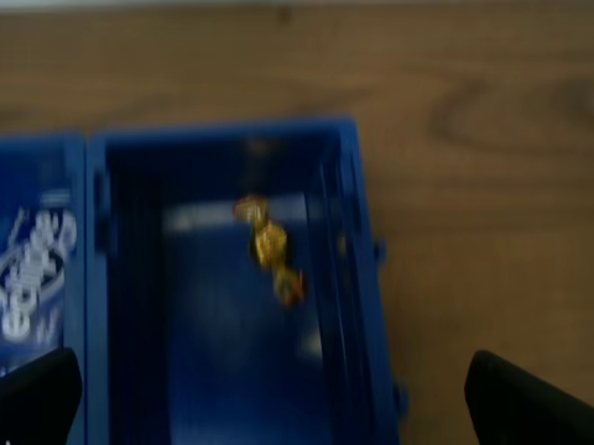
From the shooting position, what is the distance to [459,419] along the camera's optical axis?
22.0 cm

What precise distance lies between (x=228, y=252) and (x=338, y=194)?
3.33 inches

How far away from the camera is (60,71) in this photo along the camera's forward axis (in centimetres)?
23.4

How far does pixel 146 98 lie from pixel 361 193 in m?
0.156

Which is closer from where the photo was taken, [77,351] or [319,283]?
[77,351]

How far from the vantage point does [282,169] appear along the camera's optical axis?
0.630 feet

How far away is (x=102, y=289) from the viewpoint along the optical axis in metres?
0.133

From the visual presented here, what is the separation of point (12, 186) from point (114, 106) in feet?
0.271

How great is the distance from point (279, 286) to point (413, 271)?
0.079 meters

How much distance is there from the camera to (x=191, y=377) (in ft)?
0.664

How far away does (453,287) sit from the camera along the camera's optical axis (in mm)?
236

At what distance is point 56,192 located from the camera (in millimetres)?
182

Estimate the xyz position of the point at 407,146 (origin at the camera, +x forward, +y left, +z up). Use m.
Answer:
(0.253, -0.068, 0.047)

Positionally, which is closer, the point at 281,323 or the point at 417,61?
the point at 281,323

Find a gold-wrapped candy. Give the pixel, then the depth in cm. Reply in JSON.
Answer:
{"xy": [270, 252], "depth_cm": 21.2}

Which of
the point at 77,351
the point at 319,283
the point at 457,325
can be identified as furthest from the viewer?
the point at 457,325

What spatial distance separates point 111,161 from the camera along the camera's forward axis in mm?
150

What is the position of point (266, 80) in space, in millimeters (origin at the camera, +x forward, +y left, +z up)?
(251, 19, 88)
